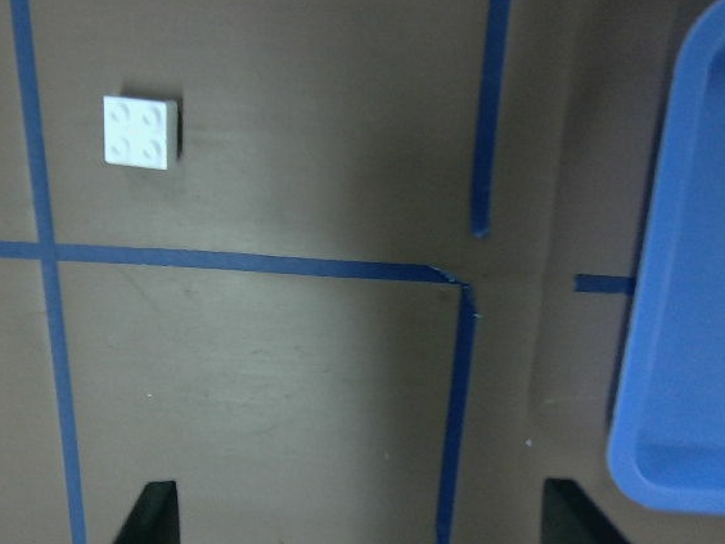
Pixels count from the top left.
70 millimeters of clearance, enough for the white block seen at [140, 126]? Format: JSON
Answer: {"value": true}
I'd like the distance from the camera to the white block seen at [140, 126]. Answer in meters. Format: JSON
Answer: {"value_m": 0.304}
